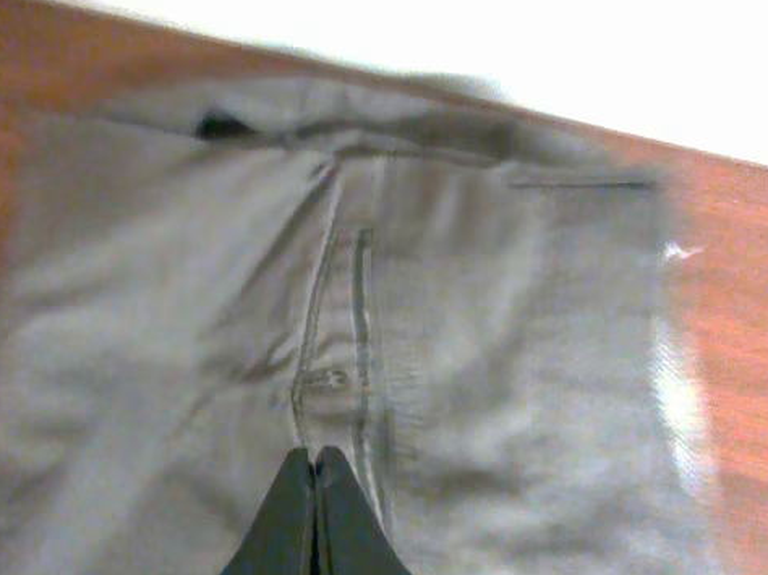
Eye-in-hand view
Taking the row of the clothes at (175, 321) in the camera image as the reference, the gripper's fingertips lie below it.
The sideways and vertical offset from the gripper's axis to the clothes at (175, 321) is 64 mm left and 44 mm down.
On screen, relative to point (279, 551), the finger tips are higher.
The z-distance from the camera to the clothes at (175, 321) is 234 mm.
